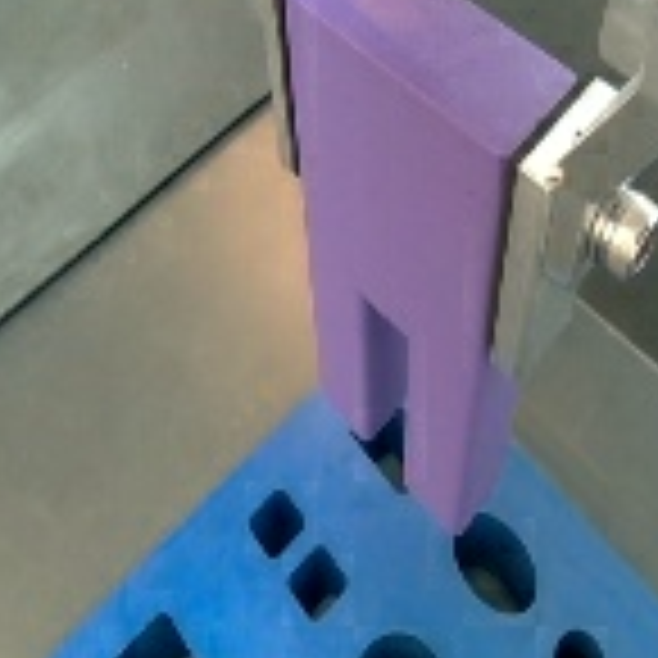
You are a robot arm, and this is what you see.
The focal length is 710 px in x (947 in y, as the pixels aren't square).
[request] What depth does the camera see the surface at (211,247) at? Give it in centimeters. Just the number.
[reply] 51.0
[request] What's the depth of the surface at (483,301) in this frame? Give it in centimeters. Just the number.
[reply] 12.7
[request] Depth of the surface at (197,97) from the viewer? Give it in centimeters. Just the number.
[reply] 55.7
